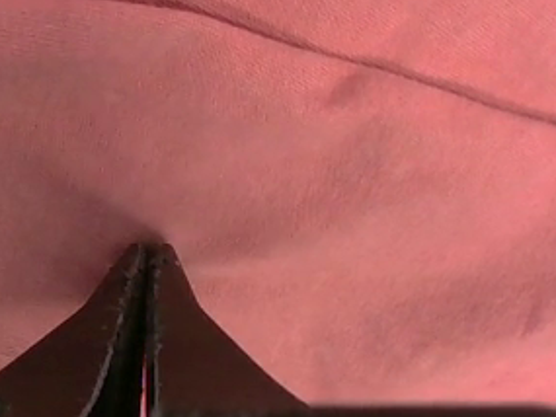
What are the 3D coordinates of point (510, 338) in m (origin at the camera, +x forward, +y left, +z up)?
(0.175, -0.050, -0.028)

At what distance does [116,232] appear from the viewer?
14.3 centimetres

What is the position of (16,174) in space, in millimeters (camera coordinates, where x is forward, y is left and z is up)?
(133, 47, 6)

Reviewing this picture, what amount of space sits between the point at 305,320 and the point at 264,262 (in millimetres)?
20

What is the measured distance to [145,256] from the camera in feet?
0.470

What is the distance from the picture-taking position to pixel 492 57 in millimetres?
142

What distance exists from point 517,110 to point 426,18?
2.9 cm

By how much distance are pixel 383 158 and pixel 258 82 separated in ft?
0.094

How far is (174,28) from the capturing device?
12.3cm

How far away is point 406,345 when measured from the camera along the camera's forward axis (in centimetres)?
17.3

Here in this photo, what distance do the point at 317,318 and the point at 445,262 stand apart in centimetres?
2.9

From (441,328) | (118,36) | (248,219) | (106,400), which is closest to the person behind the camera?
(106,400)

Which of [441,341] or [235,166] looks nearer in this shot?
[235,166]

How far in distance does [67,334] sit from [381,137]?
69 mm

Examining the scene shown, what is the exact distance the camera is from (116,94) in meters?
0.127

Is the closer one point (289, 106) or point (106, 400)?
point (106, 400)

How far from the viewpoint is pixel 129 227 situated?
0.143 metres

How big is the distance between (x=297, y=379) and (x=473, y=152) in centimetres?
6.3

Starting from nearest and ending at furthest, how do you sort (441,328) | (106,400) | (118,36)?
(106,400) → (118,36) → (441,328)

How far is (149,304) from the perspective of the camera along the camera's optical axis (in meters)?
0.119

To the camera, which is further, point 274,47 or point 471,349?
point 471,349

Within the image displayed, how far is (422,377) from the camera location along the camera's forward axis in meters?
0.177

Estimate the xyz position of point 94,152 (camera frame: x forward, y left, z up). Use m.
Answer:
(0.133, 0.033, 0.010)
